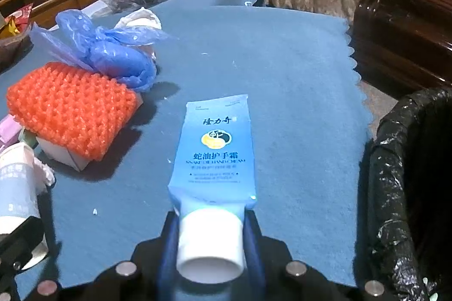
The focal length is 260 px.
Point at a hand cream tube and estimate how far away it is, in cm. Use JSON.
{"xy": [213, 175], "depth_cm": 14.1}
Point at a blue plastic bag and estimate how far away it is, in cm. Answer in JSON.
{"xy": [91, 47], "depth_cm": 19.1}
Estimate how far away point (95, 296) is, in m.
0.062
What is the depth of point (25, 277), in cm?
14.5
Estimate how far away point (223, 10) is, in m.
0.436
